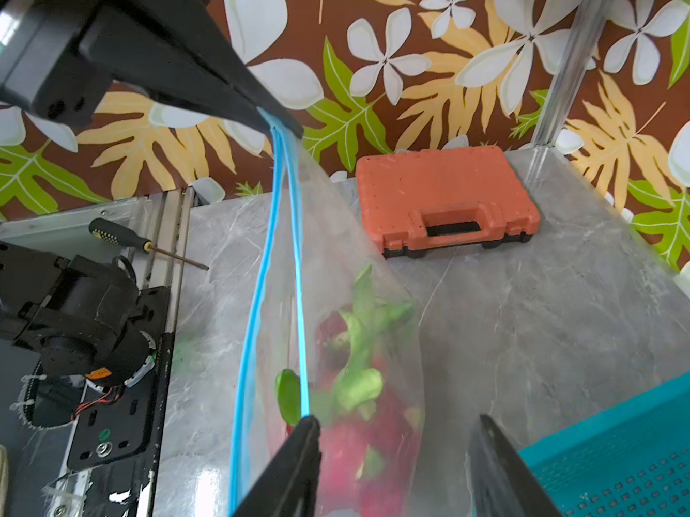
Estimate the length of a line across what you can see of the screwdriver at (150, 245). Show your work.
True span: about 18.7 cm
Edges: (89, 224), (208, 265)
Apparent span = sqrt((208 - 89)^2 + (265 - 224)^2) = 126 px
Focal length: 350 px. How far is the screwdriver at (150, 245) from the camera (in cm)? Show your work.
Distance = focal length * true span / apparent span = 350 * 18.7 / 126 = 51.9 cm
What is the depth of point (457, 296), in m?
0.499
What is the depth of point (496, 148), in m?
0.631
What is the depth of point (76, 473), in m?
0.350
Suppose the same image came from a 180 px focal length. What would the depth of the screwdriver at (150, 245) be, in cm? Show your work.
Distance = focal length * true span / apparent span = 180 * 18.7 / 126 = 26.7 cm
